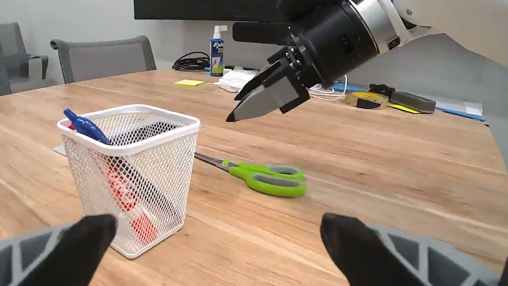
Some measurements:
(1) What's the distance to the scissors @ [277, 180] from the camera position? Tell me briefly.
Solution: Looks like 39 cm.
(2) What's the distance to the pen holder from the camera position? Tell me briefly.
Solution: Looks like 24 cm.
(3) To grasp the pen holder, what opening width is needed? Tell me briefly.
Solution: About 11 cm.
